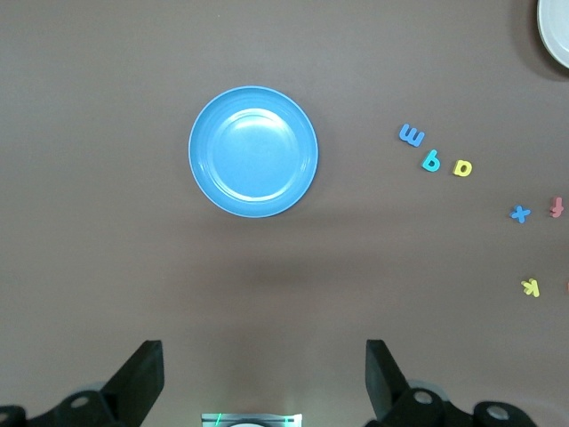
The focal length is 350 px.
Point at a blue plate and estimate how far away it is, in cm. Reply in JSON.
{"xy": [253, 146], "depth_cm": 54.1}
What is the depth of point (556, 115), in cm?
52.5
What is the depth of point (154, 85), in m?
0.528
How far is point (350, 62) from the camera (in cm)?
51.5
